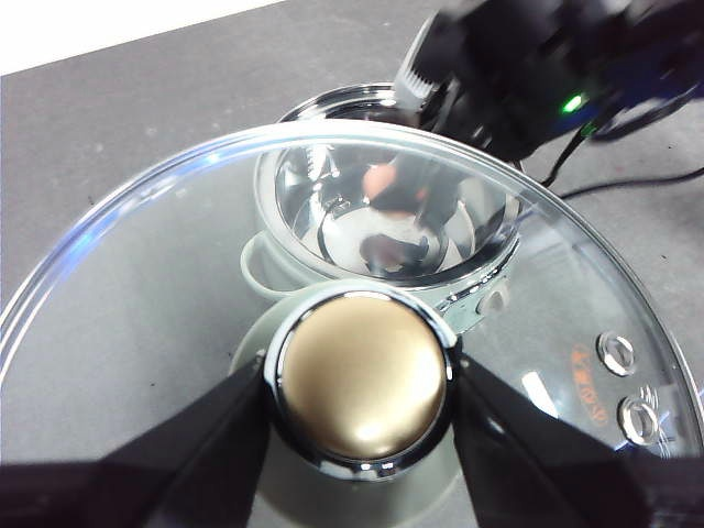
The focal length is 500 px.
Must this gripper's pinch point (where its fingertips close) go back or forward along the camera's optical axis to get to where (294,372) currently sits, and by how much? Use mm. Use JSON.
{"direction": "back", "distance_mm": 26}

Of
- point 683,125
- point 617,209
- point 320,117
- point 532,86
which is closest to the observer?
point 532,86

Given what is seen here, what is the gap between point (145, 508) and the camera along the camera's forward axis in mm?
66

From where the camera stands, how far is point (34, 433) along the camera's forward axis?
438 millimetres

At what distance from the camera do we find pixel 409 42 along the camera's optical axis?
767 mm

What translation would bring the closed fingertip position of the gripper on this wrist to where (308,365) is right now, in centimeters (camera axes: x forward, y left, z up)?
(-2.6, 1.1, 0.5)

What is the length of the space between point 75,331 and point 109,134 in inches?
11.20

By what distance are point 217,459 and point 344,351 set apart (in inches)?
1.30

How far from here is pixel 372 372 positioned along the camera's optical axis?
0.106 m

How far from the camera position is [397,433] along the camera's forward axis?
0.101 metres

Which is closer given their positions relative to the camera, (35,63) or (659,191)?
(659,191)

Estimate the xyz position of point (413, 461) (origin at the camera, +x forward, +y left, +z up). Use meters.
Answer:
(0.102, -0.011, -0.040)

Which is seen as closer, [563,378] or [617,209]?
[563,378]

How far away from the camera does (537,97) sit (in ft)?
0.941

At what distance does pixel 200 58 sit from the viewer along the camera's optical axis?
0.740 m

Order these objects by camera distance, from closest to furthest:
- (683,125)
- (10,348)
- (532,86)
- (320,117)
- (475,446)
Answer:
1. (475,446)
2. (10,348)
3. (532,86)
4. (320,117)
5. (683,125)

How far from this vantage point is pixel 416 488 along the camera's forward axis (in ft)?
0.388

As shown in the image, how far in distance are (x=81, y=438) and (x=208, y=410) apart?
42.3 centimetres

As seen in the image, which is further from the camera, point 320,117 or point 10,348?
point 320,117

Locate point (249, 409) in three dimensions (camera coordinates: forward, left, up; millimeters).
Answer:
(103, 23, -30)

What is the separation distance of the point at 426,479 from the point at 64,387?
453mm

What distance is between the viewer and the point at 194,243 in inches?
21.78

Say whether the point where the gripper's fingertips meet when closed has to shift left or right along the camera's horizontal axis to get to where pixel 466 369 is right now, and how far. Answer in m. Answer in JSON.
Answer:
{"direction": "right", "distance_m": 0.024}

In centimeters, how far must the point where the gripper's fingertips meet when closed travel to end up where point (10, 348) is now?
10.6

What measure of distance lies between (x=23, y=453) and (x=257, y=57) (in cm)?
57.9

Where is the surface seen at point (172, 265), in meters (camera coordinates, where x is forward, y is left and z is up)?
(0.537, 0.202, -0.001)

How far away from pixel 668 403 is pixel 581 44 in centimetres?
18.7
